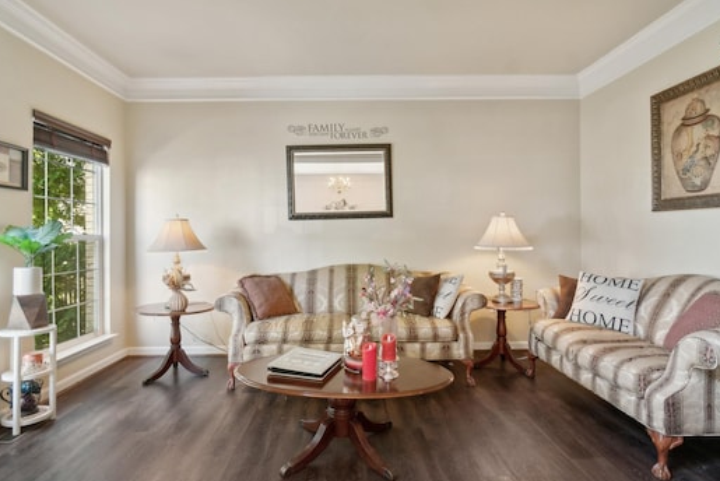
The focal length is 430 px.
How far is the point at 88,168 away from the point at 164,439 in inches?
102

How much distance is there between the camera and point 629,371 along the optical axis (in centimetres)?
239

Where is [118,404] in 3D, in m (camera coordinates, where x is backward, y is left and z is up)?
(-3.03, 1.71, -1.16)

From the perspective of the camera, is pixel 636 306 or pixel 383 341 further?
pixel 636 306

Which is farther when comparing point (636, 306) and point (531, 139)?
point (531, 139)

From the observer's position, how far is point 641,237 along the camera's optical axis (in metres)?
3.63

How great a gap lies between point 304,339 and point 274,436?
3.01 feet

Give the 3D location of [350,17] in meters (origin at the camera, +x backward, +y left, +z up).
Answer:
(-3.00, 0.07, 1.57)

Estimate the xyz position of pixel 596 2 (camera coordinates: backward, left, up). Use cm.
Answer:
(-291, -158, 160)

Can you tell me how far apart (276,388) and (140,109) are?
11.2ft

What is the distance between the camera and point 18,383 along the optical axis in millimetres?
2546

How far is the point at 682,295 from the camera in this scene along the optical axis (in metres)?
2.89

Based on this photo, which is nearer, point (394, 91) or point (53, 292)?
point (53, 292)

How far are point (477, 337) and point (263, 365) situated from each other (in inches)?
104

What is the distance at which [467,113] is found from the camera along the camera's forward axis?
14.3 feet

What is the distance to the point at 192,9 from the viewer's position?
9.32ft

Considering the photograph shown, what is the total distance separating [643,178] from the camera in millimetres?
3595

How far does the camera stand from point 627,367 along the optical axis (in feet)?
7.98

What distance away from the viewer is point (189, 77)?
4.11 metres

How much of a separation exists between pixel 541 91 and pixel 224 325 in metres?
3.96

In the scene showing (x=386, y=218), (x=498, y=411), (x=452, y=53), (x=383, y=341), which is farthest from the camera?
(x=386, y=218)

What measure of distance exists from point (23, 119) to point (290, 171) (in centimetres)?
213

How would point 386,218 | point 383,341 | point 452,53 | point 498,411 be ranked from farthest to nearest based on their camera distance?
1. point 386,218
2. point 452,53
3. point 498,411
4. point 383,341
